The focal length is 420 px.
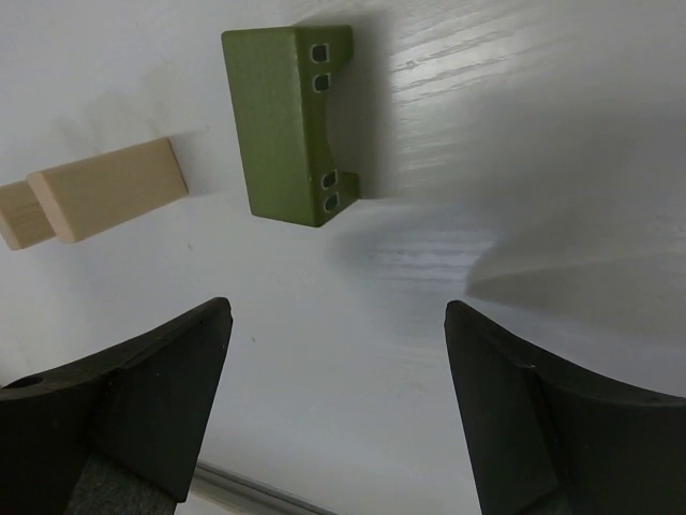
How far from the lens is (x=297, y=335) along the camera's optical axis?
0.21 metres

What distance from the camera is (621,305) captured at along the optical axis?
128mm

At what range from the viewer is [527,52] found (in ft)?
0.37

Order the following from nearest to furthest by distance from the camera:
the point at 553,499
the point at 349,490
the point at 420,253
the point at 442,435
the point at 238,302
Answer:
the point at 553,499 → the point at 420,253 → the point at 442,435 → the point at 238,302 → the point at 349,490

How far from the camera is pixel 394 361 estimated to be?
0.19 meters

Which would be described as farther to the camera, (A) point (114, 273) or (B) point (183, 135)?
(A) point (114, 273)

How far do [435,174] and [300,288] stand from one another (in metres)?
0.09

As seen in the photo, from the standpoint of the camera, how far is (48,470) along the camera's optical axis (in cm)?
6.3

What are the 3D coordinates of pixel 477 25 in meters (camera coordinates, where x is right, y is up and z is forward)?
(0.034, 0.063, 0.115)

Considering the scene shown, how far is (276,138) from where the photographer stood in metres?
0.13

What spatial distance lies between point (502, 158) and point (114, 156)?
158mm

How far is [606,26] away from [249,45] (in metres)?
0.09

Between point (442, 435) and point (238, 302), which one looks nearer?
point (442, 435)

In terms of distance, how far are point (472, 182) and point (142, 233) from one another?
0.20m

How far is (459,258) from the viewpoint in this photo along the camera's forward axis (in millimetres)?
149

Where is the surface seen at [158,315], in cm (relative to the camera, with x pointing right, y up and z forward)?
(-13.0, -4.1, 28.1)

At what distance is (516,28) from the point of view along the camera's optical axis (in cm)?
11.1
